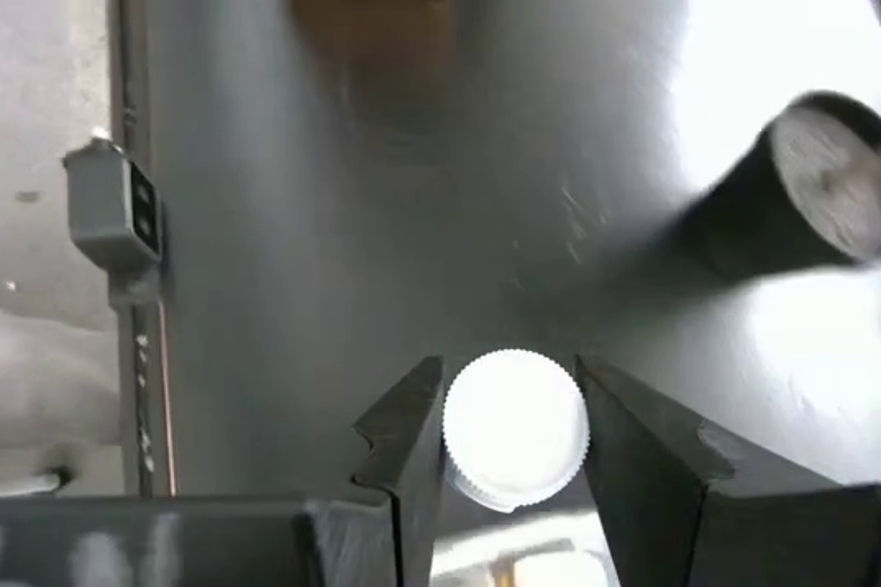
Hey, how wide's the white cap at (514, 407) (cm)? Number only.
2.4
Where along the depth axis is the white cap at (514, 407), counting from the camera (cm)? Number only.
8.8
